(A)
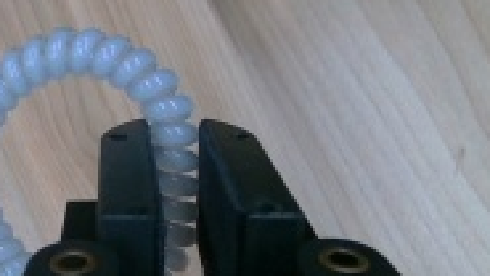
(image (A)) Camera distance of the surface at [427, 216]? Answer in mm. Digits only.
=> 204
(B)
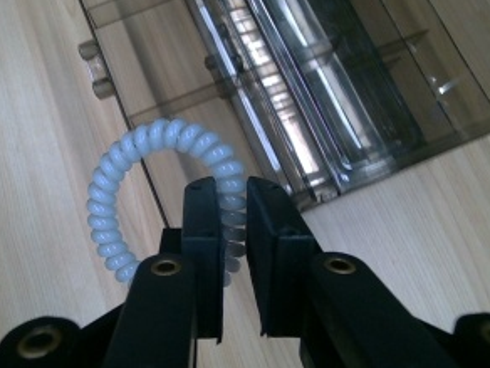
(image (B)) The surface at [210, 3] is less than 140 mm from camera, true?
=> No
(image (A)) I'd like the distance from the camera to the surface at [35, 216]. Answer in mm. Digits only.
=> 181
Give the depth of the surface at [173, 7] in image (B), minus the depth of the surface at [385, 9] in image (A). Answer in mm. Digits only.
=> 88
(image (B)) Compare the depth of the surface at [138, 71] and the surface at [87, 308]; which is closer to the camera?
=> surface at [87, 308]
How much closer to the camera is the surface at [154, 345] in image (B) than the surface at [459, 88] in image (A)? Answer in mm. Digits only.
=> 164
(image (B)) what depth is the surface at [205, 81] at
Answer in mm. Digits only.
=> 292
